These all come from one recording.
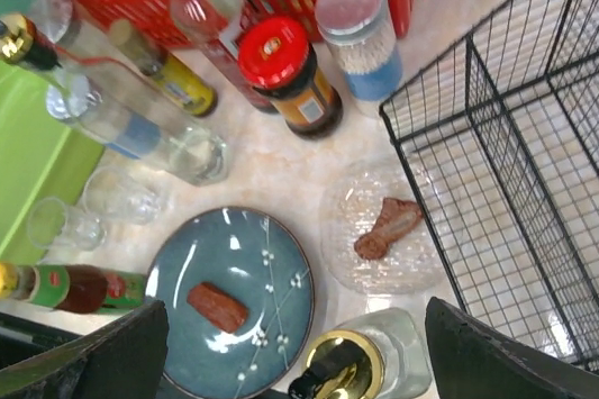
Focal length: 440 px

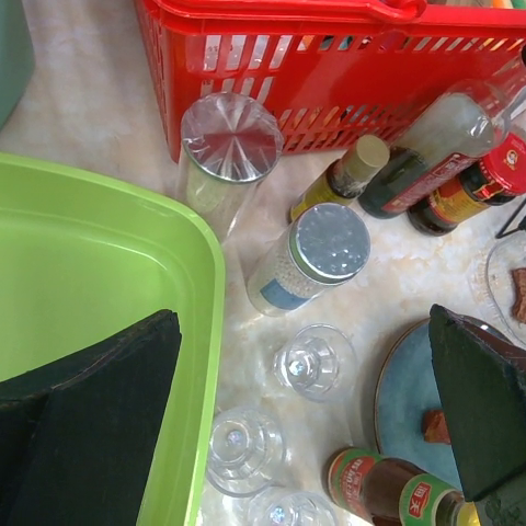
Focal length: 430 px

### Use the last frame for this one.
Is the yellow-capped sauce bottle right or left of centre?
right

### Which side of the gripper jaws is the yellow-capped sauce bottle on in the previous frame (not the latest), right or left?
left

